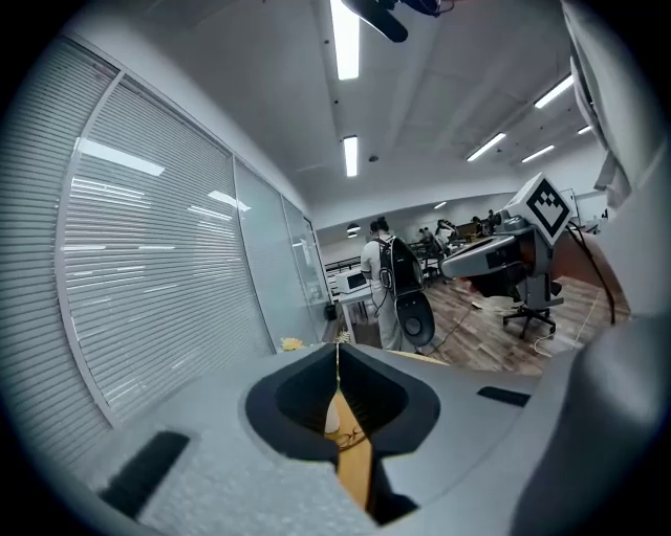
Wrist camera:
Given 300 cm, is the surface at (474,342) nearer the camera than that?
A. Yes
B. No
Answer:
A.
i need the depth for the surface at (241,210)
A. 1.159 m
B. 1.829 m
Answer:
A.
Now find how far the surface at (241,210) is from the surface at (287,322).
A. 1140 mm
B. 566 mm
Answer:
A.
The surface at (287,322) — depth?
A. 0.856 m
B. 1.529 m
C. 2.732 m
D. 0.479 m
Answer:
B.
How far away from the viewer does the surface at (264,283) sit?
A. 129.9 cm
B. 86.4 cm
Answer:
A.
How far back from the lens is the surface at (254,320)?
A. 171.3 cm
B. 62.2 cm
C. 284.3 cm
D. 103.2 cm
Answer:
D.
